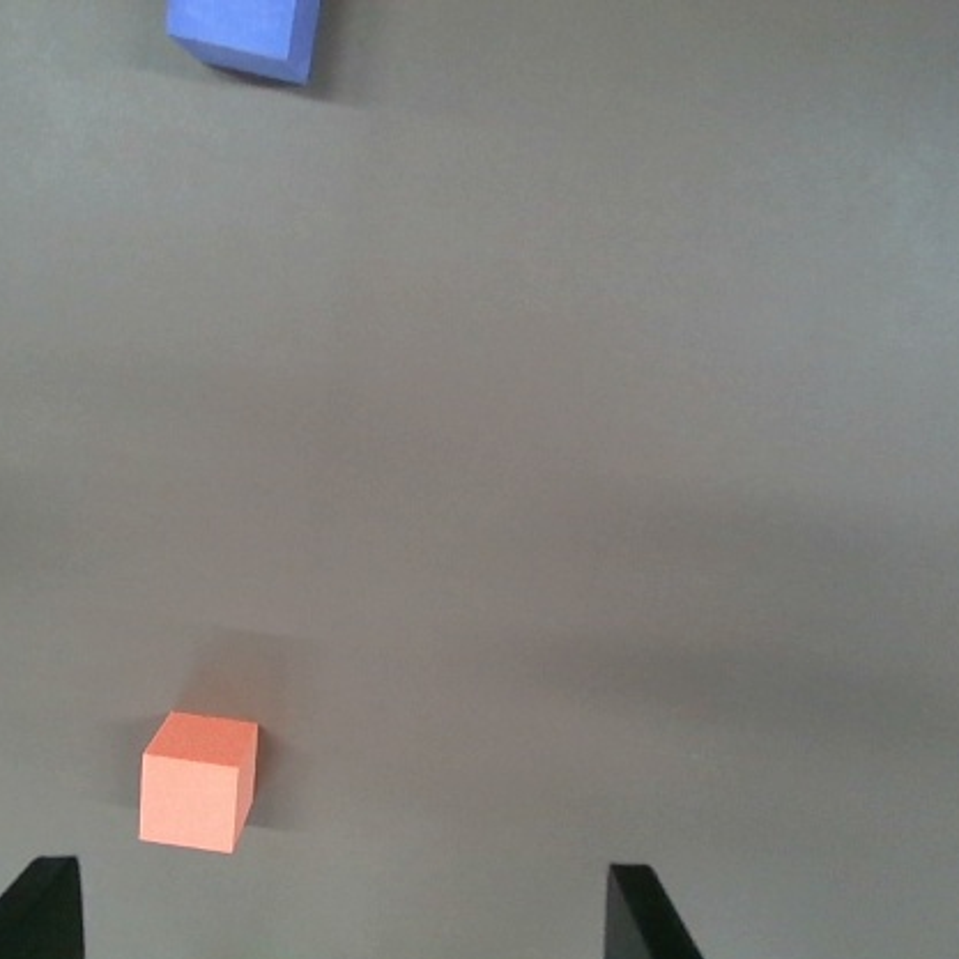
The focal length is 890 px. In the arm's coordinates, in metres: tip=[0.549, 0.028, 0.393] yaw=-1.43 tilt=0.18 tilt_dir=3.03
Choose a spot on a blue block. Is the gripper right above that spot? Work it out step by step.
Blue block: pixel (249, 35)
Spot straight below the gripper: (414, 467)
Offset right in the picture: about -0.075 m
Offset up in the picture: about 0.223 m
Picture right, in the arm's axes = (cos(yaw), sin(yaw)) = (cos(-1.43), sin(-1.43)) = (0.140, -0.990)
Picture up, in the arm's axes = (-sin(yaw), cos(yaw)) = (0.990, 0.140)
Move = offset right * picture right + offset up * picture up = -0.075 * (0.140, -0.990) + 0.223 * (0.990, 0.140) = (0.210, 0.105) m
Target = tip + move = (0.549, 0.028) + (0.210, 0.105) = (0.759, 0.133) m
Length of the move = sqrt(0.210^2 + 0.105^2) = 0.235 m
Lined up (within 0.02 m)? 0.235 >= 0.02, so no
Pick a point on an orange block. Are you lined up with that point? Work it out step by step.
Orange block: pixel (198, 780)
Spot straight below the gripper: (414, 467)
Offset right in the picture: about -0.133 m
Offset up in the picture: about -0.185 m
Picture right, in the arm's axes = (cos(yaw), sin(yaw)) = (cos(-1.43), sin(-1.43)) = (0.140, -0.990)
Picture up, in the arm's axes = (-sin(yaw), cos(yaw)) = (0.990, 0.140)
Move = offset right * picture right + offset up * picture up = -0.133 * (0.140, -0.990) + (-0.185) * (0.990, 0.140) = (-0.202, 0.106) m
Target = tip + move = (0.549, 0.028) + (-0.202, 0.106) = (0.347, 0.134) m
Length of the move = sqrt((-0.202)^2 + 0.106^2) = 0.228 m
Lined up (within 0.02 m)? 0.228 >= 0.02, so no
